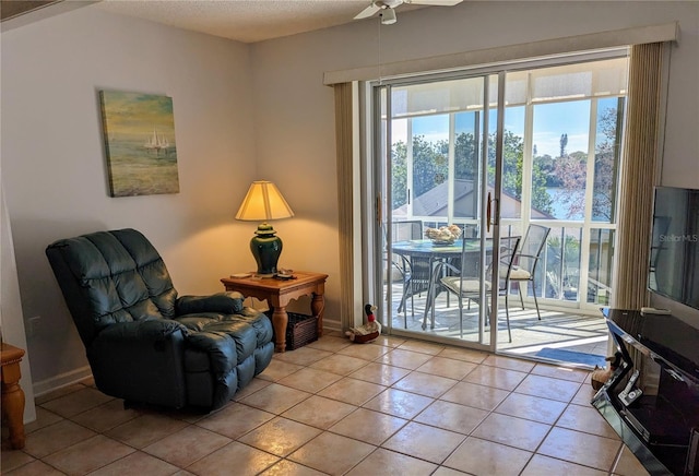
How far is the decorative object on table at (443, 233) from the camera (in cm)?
395.9
